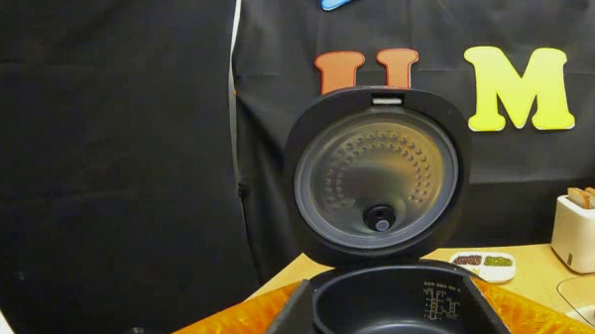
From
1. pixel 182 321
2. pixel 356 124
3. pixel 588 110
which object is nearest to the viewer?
pixel 356 124

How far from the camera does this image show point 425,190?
359 millimetres

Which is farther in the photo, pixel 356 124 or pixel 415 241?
pixel 415 241

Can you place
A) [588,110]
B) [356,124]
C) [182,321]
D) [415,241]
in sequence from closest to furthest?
[356,124]
[415,241]
[588,110]
[182,321]

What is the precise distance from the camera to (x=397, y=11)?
0.867 meters

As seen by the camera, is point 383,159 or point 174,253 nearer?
point 383,159

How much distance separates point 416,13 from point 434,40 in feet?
0.408

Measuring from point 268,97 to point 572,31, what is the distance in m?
1.055

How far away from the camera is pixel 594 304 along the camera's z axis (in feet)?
1.037

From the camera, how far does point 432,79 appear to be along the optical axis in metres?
0.847

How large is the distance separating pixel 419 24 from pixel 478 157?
0.514 metres

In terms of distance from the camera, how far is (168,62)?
33.84 inches

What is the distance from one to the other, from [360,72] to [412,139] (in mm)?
661

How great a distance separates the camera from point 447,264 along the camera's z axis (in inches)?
14.68

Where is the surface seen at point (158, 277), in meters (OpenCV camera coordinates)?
(-0.448, 0.367, 0.840)

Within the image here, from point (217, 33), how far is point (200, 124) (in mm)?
349

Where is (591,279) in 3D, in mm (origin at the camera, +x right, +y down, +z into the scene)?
(561, 288, 392)

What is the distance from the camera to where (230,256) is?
1.023 metres

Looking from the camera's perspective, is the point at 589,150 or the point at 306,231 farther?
the point at 589,150

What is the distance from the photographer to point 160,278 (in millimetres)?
844

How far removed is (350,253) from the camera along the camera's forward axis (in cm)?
38.1

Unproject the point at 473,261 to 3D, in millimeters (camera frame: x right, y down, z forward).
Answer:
(391, 261, 623)

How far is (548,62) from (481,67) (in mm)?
233
